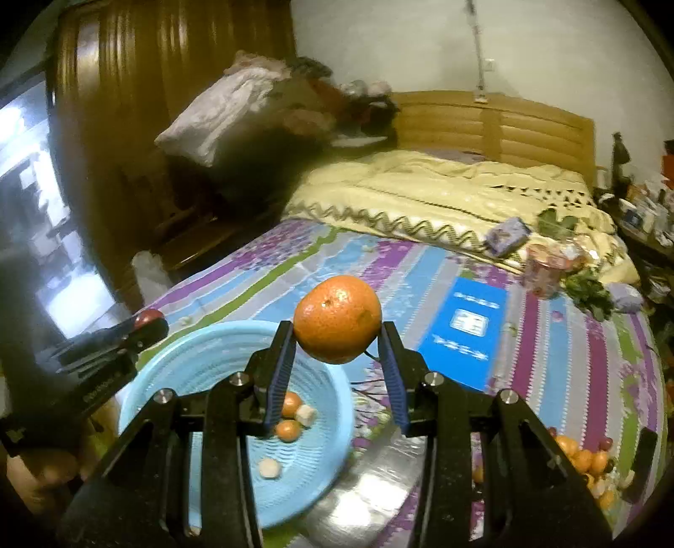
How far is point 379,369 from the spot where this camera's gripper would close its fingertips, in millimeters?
346

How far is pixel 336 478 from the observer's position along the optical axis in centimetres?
20.4

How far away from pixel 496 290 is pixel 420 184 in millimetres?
811

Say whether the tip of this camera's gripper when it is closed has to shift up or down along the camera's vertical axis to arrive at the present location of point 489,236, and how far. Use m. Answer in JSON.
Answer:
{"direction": "up", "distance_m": 0.128}

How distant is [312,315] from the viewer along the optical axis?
0.109 m

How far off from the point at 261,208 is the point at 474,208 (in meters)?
1.028

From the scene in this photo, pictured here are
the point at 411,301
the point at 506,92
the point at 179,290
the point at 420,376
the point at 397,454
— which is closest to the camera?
the point at 420,376

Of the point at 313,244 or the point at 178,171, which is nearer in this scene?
the point at 313,244

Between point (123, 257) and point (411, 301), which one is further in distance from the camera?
point (123, 257)

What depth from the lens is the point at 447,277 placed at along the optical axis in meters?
0.626

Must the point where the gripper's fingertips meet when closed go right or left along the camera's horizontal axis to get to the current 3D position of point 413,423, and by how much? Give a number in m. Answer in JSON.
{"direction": "right", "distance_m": 0.023}

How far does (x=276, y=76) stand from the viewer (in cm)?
118.0

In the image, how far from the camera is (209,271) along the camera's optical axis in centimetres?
80.1

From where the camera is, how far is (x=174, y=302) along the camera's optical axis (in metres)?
0.638

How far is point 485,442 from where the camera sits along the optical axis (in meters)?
0.059

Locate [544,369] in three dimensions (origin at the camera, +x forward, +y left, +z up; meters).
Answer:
(0.344, -0.410, -0.196)

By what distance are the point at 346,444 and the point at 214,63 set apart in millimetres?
1970

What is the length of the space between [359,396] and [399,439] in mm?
154

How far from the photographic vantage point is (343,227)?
924 millimetres

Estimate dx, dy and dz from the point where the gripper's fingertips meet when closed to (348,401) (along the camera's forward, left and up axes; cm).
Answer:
(15.5, -1.8, -12.5)

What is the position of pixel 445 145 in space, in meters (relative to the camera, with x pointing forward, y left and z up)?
(1.462, -0.749, 0.810)

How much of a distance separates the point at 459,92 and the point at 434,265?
4.520ft

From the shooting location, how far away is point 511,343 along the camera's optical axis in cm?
41.6

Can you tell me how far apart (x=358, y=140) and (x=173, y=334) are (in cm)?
148.9

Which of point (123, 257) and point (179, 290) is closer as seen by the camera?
point (179, 290)

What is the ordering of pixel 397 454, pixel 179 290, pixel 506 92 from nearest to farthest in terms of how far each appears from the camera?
pixel 397 454
pixel 179 290
pixel 506 92

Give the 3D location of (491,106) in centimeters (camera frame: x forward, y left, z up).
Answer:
(115.5, -99.5, 101.3)
